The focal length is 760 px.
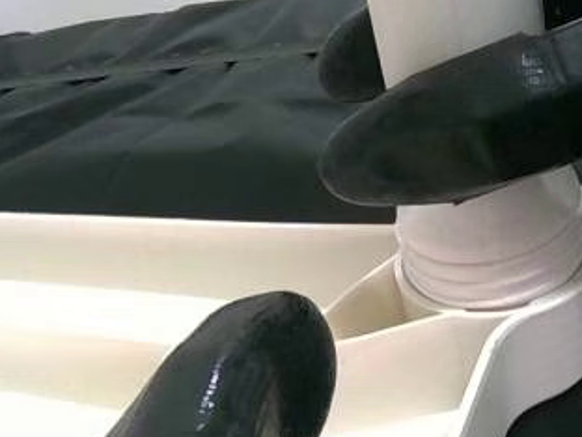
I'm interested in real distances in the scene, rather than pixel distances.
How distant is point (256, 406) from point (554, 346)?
127 mm

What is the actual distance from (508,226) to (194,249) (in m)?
0.125

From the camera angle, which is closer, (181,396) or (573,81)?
(181,396)

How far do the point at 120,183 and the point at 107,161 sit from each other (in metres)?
0.026

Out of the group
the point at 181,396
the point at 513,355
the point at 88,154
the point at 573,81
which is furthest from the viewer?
the point at 88,154

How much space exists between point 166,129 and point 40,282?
11.0 cm

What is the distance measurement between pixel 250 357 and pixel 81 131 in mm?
370

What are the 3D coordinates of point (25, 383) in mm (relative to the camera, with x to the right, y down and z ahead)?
(-89, 56, 266)

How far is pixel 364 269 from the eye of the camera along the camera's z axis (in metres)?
0.225

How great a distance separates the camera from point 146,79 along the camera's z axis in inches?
18.29

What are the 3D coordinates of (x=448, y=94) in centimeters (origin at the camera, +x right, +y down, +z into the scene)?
(2.8, -2.2, 13.3)

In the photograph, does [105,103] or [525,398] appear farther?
[105,103]

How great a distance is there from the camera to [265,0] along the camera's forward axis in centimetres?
53.5

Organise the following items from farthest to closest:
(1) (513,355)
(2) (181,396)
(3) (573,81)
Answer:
1. (1) (513,355)
2. (3) (573,81)
3. (2) (181,396)

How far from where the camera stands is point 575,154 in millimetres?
133

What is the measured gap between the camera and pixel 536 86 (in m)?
0.126

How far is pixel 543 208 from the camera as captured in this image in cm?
17.3

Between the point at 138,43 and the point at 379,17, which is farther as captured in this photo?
the point at 138,43

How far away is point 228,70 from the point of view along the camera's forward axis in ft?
1.445

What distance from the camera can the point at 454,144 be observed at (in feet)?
0.440

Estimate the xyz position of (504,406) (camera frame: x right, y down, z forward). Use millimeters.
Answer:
(51, 45, 172)

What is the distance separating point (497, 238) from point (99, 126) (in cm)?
29.4

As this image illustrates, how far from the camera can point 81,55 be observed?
542 millimetres
